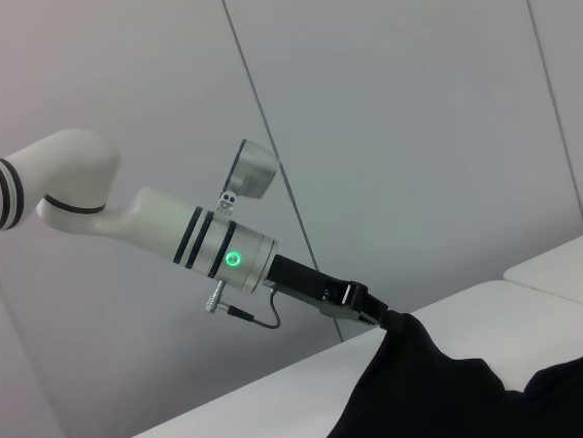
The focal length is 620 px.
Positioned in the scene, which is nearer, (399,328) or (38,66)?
(399,328)

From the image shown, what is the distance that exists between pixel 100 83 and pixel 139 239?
0.30 metres

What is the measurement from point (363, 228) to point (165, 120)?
0.984ft

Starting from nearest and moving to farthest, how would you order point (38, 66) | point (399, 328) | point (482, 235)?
point (399, 328) < point (38, 66) < point (482, 235)

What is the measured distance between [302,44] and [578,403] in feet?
1.74

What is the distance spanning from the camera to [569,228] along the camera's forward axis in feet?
2.99

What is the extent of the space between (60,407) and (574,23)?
2.832 ft

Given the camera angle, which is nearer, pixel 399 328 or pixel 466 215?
pixel 399 328

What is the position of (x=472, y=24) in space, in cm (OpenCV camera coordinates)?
(24.1, -26.0, 83.9)

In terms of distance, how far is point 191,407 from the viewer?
0.85 metres

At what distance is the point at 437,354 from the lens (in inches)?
24.30

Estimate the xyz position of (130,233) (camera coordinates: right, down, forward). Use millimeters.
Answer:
(-142, 13, 552)

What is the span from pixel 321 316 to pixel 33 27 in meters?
0.52

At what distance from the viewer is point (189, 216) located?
55.9 centimetres

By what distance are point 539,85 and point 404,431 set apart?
0.56 m

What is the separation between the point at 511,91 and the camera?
86.4 cm

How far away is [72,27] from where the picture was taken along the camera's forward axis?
0.75m

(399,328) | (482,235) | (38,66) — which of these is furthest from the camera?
(482,235)

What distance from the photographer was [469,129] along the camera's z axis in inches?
33.93

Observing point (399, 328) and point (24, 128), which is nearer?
point (399, 328)

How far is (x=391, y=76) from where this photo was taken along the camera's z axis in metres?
0.83

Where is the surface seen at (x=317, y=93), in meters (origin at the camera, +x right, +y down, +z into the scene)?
(0.034, -0.165, 0.820)

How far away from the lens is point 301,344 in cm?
86.7
